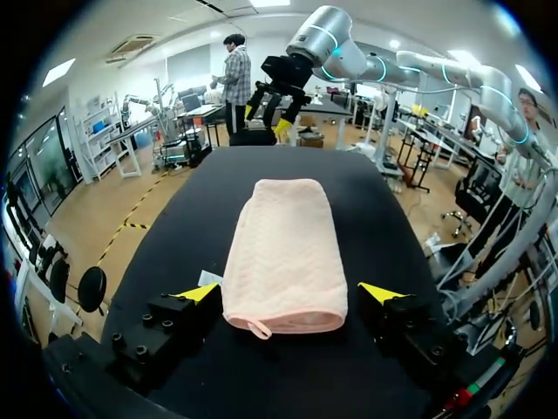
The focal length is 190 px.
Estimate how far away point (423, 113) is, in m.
2.799
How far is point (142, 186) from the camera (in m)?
1.820
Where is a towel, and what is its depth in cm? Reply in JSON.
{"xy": [283, 285], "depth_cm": 26.4}
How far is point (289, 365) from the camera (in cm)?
19.7
